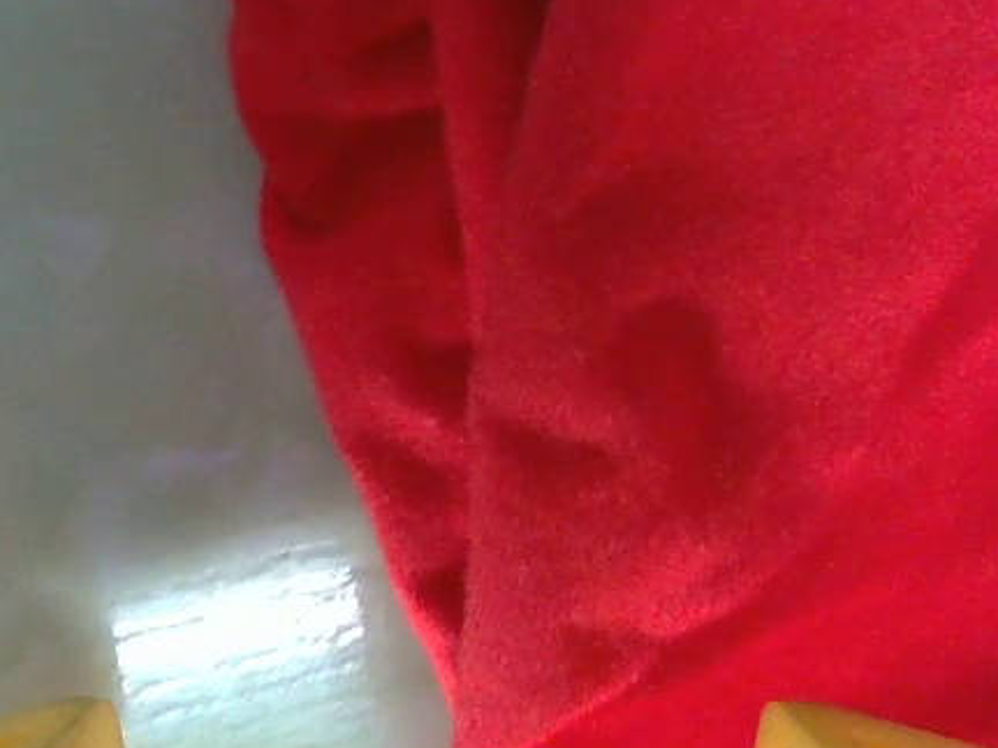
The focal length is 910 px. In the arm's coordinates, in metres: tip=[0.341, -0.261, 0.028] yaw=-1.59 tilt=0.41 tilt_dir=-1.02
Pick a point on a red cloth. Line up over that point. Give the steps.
Red cloth: pixel (716, 202)
Where the gripper would land: (436, 689)
Gap right in the image ~ 0.021 m
Gap up in the image ~ 0.050 m
Image right, in the arm's axes = (cos(yaw), sin(yaw)) = (cos(-1.59), sin(-1.59)) = (-0.019, -1.000)
Image up, in the arm's axes = (-sin(yaw), cos(yaw)) = (1.000, -0.019)
Move = gap right * image right + gap up * image up = 0.021 * (-0.019, -1.000) + 0.050 * (1.000, -0.019) = (0.050, -0.022) m
Goal = tip + move = (0.341, -0.261) + (0.050, -0.022) = (0.391, -0.283) m
Length of the move = sqrt(0.050**2 + (-0.022)**2) = 0.055 m
Lined up before moving (within 0.02 m)? 0.055 >= 0.02, so no
